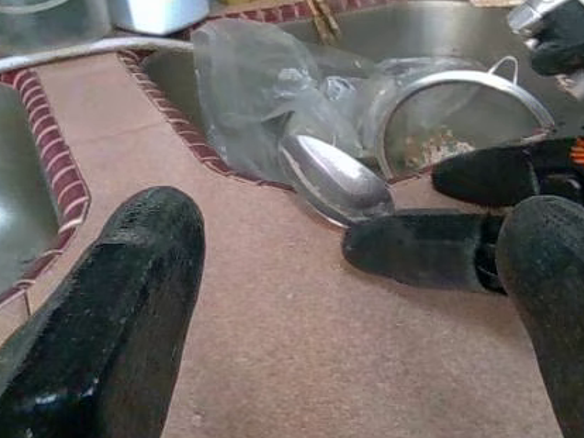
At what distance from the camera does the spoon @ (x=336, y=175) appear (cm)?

25.8 centimetres

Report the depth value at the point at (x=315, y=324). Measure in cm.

21.0 centimetres

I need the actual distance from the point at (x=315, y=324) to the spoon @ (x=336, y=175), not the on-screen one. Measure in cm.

7.6 centimetres

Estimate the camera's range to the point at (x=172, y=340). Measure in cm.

8.7 centimetres

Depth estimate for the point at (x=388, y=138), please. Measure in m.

0.569 metres

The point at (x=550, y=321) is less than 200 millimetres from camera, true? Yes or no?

yes

